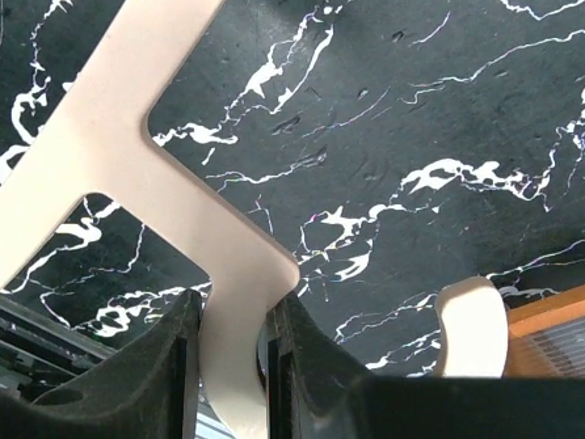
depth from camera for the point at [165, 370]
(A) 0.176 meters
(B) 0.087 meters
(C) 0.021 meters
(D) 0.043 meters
B
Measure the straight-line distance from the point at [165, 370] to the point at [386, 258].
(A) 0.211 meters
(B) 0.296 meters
A
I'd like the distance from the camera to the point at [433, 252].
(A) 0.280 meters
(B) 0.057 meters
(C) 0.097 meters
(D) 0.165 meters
A
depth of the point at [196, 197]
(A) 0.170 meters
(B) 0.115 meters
B
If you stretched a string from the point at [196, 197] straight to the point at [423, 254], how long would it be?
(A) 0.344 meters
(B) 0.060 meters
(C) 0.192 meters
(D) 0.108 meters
C
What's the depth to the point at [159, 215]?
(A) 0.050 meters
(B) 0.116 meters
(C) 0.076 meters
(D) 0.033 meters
B
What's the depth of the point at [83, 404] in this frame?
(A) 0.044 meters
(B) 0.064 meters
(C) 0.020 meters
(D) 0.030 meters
B
